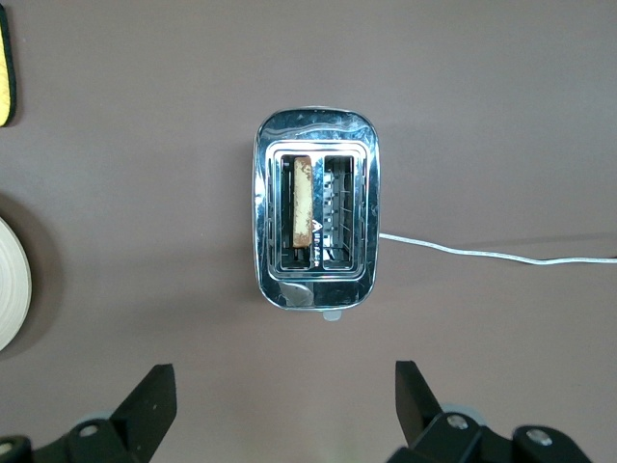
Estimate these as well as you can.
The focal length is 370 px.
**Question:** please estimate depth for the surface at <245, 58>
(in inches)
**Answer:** approx. 23.3 in

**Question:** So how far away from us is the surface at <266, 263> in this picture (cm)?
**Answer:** approx. 46.2 cm

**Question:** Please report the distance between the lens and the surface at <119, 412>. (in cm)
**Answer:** approx. 11.5 cm

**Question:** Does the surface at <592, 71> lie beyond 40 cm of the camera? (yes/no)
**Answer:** yes

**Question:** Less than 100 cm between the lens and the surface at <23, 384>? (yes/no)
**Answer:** yes

